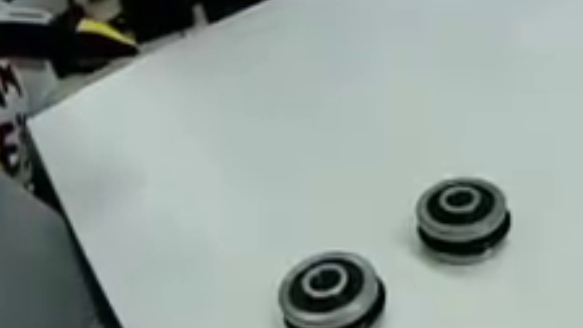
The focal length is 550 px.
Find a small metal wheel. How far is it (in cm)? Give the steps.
Pixel: (331, 295)
Opposite edges: (279, 300), (383, 300)
Size in the image = 383 - 279 = 104 px
True size ≈ 4.2 cm
Distance from the camera = focal length * true size / size in the image = 550 * 4.2 / 104 = 22.2 cm
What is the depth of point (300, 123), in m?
0.39
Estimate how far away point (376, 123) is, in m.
0.36
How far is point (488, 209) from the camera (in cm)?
23.1
